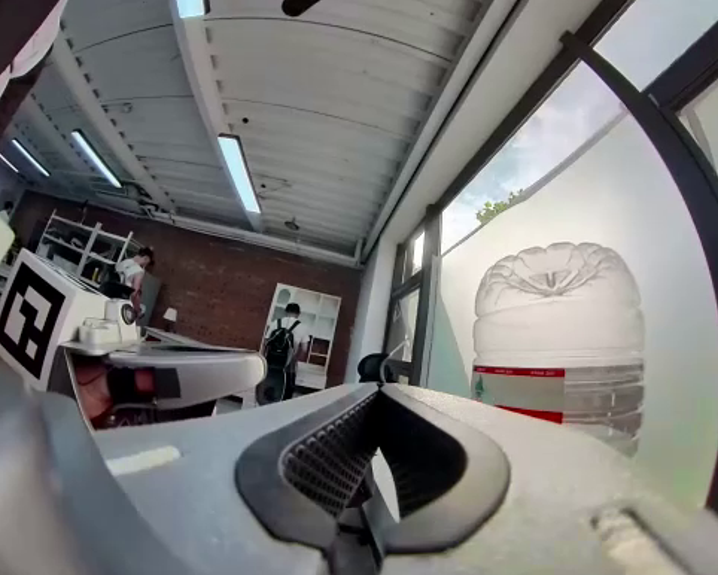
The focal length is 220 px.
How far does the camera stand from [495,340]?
0.235m

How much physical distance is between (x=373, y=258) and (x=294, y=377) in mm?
1843

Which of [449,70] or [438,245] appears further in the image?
[438,245]

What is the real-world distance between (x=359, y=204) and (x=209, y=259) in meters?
2.731

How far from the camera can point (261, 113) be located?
1.630 m

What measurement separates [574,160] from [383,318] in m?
2.303

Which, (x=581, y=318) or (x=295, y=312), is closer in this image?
(x=581, y=318)

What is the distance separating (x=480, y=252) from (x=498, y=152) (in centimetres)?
68.7

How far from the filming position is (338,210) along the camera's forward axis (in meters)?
2.930

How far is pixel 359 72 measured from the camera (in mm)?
1185

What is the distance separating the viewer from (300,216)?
324.3cm

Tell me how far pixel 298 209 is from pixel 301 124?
4.742 ft

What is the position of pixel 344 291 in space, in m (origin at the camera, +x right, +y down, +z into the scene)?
(-0.232, 0.061, 3.663)

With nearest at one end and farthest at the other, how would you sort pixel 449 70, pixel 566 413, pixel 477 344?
pixel 566 413 → pixel 477 344 → pixel 449 70

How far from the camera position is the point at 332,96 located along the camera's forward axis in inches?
55.17

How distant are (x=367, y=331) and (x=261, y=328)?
1.813 metres

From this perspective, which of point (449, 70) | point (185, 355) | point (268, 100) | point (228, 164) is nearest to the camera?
point (185, 355)

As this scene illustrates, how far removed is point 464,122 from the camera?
1124mm

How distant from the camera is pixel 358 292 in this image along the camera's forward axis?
3.677 meters

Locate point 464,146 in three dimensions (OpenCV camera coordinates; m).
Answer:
(0.719, -0.984, 1.298)

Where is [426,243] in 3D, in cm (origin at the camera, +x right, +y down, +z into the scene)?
(60.8, -39.6, 193.8)

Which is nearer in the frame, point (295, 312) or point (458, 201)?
point (458, 201)

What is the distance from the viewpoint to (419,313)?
5.900 feet
